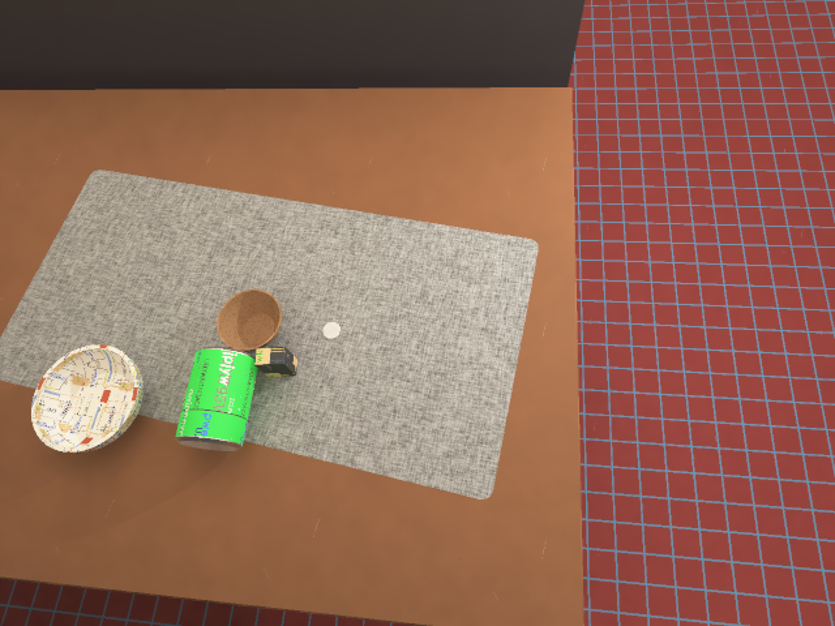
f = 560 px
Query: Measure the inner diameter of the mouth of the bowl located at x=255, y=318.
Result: 78 millimetres
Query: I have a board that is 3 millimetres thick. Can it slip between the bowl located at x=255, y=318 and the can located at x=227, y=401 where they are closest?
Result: Yes
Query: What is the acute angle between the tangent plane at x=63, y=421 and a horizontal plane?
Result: 41 degrees
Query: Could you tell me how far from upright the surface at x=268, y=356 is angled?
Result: 89 degrees
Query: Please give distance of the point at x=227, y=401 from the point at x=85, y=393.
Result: 229 millimetres
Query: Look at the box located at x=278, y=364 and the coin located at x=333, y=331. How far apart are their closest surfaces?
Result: 45 millimetres
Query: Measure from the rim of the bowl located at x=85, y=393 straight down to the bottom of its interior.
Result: 36 millimetres
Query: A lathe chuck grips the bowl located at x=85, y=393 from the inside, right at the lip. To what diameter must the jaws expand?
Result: 123 millimetres
